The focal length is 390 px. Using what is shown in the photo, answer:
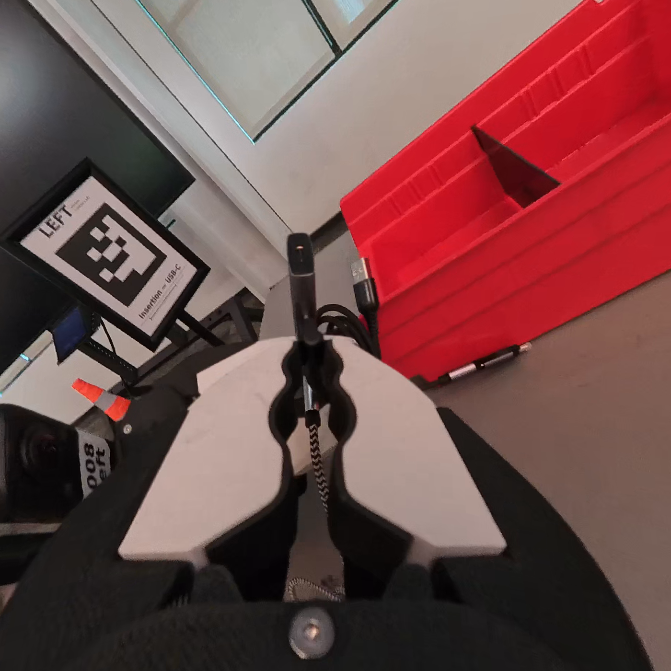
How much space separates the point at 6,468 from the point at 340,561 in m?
0.21

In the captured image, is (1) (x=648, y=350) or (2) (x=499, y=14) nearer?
(1) (x=648, y=350)

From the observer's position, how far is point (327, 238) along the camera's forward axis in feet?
9.27

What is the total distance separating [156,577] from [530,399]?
24.8cm

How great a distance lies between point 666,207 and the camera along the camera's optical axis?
21.8cm

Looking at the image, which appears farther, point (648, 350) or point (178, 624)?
point (648, 350)

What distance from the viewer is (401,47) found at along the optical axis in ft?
7.67

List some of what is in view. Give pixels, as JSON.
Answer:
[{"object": "braided usb-c cable", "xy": [317, 456]}]

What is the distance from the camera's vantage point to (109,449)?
0.693ft

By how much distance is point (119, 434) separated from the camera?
0.22 meters

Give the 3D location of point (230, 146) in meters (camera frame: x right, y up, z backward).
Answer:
(-0.697, 1.212, -2.585)

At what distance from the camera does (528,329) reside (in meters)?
0.27

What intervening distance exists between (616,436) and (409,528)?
19.9 centimetres

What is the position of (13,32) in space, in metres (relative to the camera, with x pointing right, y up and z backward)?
(-0.846, 0.786, -1.035)

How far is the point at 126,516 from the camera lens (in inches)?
2.57

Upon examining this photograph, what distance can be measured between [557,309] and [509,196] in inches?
7.41

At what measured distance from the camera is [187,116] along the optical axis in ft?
7.87
